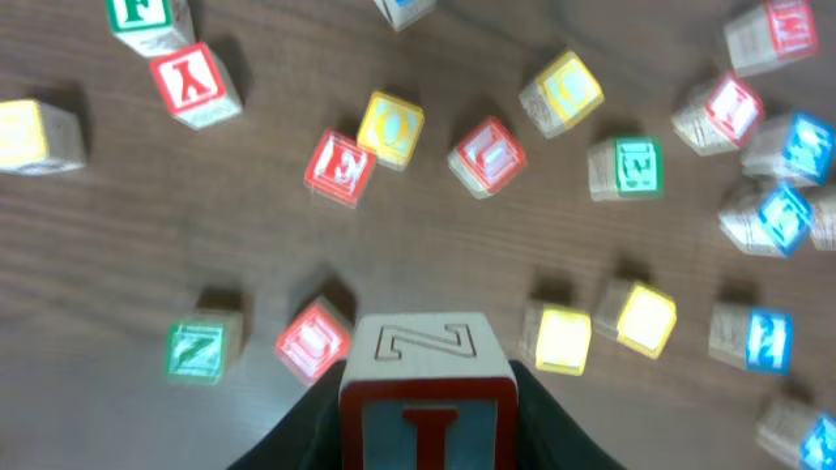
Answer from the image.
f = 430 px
Once the image is turned upside down by a half-turn rotation, is the cube seen at [562, 97] on the right or left of the yellow block seen at [393, 122]?
A. right
B. left

B.

Which way could the cube seen at [562, 97] slide in the image and risk hitting the yellow block seen at [393, 122], left or right?
A. right
B. left

B.

